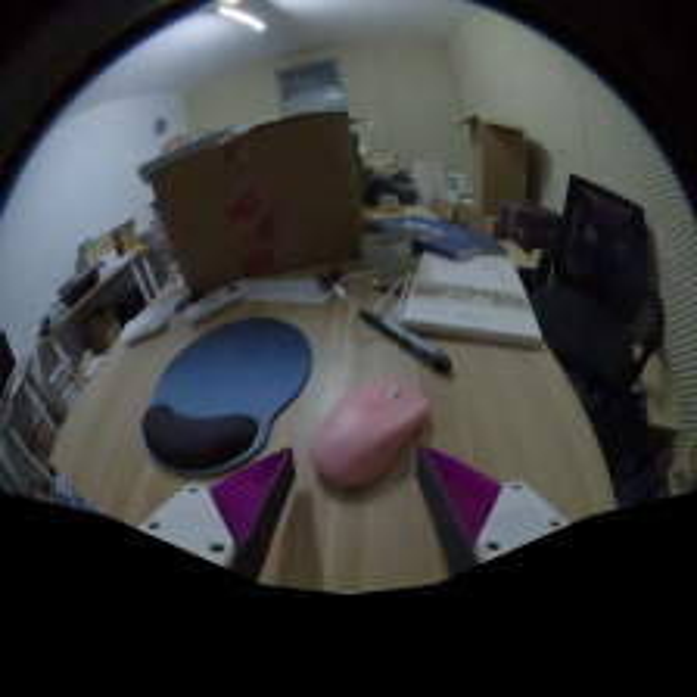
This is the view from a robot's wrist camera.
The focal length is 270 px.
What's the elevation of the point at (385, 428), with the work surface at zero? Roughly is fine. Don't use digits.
Three centimetres.
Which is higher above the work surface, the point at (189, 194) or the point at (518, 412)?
The point at (189, 194).
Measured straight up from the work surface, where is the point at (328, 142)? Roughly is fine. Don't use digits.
Twenty-four centimetres.
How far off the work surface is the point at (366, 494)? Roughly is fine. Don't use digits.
Zero centimetres.
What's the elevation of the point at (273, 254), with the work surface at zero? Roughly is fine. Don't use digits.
Four centimetres.
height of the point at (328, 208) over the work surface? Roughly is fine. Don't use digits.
Eleven centimetres.
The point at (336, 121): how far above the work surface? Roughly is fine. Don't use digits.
Twenty-nine centimetres.
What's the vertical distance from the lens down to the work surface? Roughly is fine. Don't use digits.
Twenty centimetres.
